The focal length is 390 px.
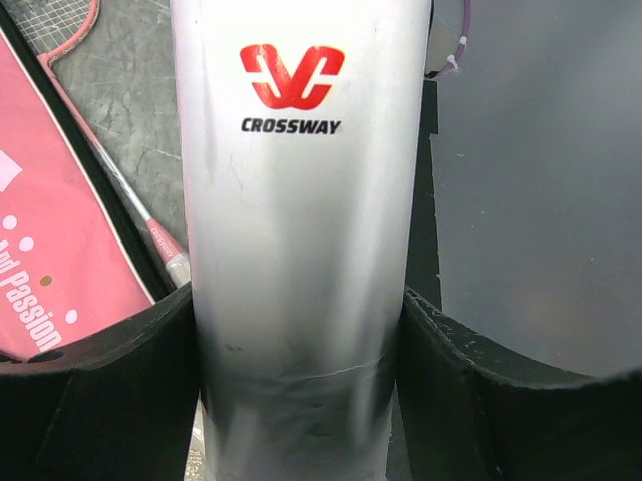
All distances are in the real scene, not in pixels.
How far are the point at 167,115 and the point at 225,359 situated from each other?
0.349 m

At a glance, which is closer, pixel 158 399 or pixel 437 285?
pixel 158 399

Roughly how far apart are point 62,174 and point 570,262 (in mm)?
453

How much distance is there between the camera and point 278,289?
0.089 metres

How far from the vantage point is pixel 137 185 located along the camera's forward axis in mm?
360

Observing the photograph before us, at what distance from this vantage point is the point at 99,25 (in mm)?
414

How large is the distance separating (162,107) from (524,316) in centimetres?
39.3

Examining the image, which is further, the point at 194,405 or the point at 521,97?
the point at 521,97

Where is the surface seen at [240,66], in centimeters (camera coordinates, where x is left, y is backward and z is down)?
(1.6, -7.7, -3.5)

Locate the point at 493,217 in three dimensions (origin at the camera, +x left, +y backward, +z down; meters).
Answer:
(-0.164, -0.370, -0.024)

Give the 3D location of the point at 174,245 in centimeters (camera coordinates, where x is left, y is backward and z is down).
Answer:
(12.1, -32.7, 0.2)

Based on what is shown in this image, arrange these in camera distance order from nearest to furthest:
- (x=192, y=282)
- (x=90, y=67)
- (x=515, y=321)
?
(x=192, y=282) → (x=515, y=321) → (x=90, y=67)

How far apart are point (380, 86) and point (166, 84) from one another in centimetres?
38.1

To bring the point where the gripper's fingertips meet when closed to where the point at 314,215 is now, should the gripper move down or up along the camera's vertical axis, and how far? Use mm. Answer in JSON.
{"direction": "up", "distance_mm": 23}

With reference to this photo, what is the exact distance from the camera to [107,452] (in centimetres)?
7.3

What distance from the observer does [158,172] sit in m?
0.365

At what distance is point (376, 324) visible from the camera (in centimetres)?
10.1

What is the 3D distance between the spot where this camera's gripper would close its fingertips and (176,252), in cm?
20.7

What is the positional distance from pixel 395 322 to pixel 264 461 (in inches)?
2.04

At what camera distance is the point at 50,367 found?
0.216ft

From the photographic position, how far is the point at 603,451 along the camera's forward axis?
0.042 m

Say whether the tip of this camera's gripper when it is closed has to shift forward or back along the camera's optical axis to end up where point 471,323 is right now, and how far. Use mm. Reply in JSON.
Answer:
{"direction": "forward", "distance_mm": 188}

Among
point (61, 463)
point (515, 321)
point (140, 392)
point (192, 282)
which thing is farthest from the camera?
point (515, 321)

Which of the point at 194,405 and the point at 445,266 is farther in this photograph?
the point at 445,266

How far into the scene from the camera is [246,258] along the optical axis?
0.088 metres

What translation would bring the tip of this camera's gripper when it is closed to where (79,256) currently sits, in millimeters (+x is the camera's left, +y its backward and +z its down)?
(181, -154, -8)

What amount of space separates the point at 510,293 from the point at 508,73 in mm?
245
